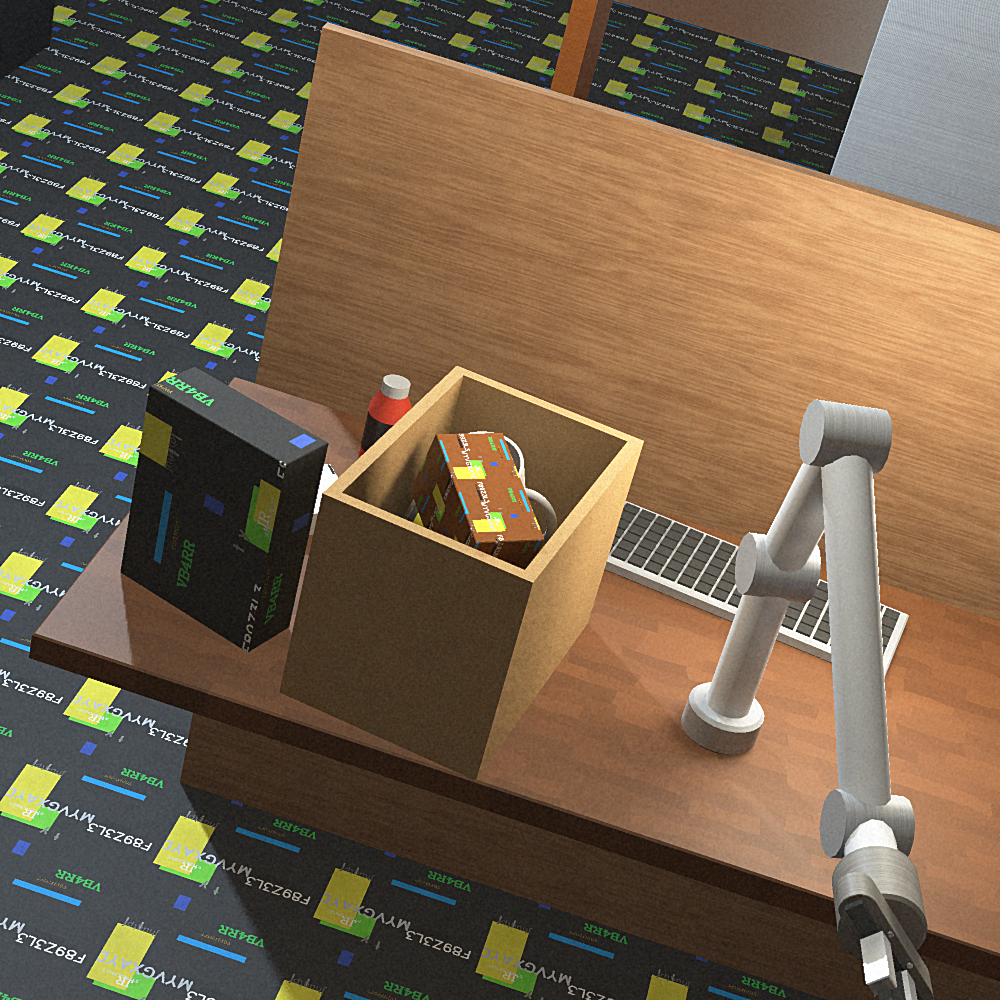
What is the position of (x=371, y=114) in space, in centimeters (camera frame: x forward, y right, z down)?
(229.7, -14.5, -43.4)

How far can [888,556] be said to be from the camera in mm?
2419

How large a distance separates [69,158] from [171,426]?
273.8 cm

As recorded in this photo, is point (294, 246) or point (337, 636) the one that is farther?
point (294, 246)

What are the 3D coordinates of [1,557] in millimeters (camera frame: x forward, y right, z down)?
(3174, -775, 89)

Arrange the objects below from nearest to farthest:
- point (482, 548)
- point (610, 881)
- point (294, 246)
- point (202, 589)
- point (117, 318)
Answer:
point (482, 548) < point (202, 589) < point (294, 246) < point (610, 881) < point (117, 318)

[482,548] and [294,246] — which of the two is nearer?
[482,548]

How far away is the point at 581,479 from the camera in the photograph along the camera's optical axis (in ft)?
6.524

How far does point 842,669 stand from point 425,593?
36.0 centimetres

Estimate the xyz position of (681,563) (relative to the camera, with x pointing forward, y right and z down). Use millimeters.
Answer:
(2180, 194, 68)

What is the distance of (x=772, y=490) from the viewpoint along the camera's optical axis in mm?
2412

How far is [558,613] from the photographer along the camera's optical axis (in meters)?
1.886

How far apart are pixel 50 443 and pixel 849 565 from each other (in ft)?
6.757

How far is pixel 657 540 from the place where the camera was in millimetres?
2205

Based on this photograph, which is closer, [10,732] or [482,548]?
[482,548]

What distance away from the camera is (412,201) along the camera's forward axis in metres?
2.337

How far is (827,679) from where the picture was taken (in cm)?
208.6

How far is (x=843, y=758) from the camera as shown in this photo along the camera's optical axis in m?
1.712

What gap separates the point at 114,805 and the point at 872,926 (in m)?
1.459

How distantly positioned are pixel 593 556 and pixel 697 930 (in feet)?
3.223

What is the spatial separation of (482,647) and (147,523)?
370 mm

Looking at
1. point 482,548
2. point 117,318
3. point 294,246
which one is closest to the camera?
point 482,548

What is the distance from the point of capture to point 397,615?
5.833ft
